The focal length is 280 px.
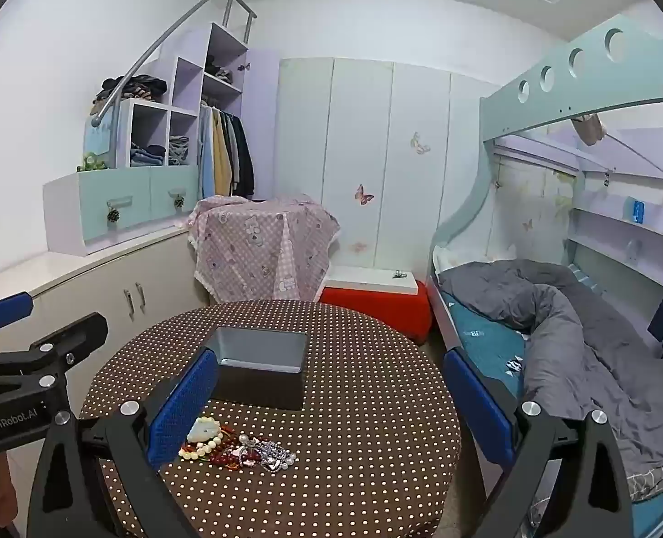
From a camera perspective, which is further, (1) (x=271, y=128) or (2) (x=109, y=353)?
(1) (x=271, y=128)

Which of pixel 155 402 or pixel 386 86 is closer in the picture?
pixel 155 402

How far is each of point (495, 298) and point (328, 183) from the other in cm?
122.0

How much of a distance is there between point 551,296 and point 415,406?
0.862 metres

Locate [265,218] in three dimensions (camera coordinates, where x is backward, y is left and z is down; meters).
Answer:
(-1.163, 0.282, -0.217)

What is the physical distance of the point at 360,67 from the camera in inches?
58.74

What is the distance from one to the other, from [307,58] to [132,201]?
1458mm

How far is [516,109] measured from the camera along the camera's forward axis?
0.987 meters

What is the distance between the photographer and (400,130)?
1.601m

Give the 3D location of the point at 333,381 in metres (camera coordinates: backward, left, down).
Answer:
(-0.396, -0.003, 0.167)

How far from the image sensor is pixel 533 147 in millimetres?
1410

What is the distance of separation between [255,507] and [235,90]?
6.529 feet

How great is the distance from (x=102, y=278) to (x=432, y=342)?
1707 mm

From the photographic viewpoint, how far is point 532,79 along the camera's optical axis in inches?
30.53

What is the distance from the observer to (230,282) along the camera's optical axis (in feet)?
4.154

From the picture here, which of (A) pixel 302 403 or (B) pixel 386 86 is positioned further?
(B) pixel 386 86

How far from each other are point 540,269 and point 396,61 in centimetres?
158.3

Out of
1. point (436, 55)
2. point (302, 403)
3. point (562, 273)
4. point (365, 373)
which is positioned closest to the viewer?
point (302, 403)

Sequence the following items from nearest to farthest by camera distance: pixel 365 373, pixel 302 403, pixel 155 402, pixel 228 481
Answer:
pixel 155 402, pixel 228 481, pixel 302 403, pixel 365 373

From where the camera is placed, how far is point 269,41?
147.5cm

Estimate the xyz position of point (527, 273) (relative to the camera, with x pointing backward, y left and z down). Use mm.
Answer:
(-1310, -1104, 23)

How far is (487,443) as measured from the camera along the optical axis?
0.066m

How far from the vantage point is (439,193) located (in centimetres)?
168.6
